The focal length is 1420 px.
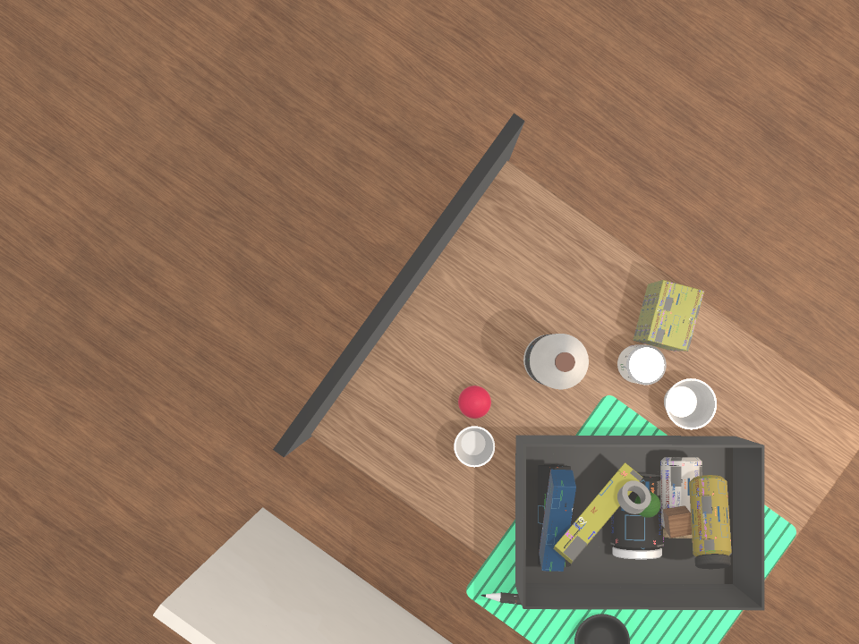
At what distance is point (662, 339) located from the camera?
90.20 inches

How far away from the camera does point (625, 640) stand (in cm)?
243.2

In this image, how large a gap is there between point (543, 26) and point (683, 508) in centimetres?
138.2

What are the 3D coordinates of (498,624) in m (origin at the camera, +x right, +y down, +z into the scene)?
(0.159, 0.694, 3.244)

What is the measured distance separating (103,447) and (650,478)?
1.426 meters

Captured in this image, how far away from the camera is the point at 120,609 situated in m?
3.248

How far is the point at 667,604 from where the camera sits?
2258 millimetres

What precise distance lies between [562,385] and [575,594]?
0.375m

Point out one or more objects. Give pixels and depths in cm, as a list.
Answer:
- box [557, 518]: 230.2 cm
- jar [710, 521]: 224.0 cm

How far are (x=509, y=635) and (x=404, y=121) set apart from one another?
47.44 inches

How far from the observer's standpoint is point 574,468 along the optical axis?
2453 millimetres

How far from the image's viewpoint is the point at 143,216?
10.700 feet

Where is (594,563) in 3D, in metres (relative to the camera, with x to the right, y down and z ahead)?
(0.286, 0.417, 2.450)

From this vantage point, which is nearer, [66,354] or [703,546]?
[703,546]

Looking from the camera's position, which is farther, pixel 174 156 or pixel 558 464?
pixel 174 156

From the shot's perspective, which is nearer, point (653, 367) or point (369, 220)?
point (653, 367)

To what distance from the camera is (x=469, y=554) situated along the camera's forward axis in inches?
127.82

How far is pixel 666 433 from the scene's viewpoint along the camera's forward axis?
2456mm
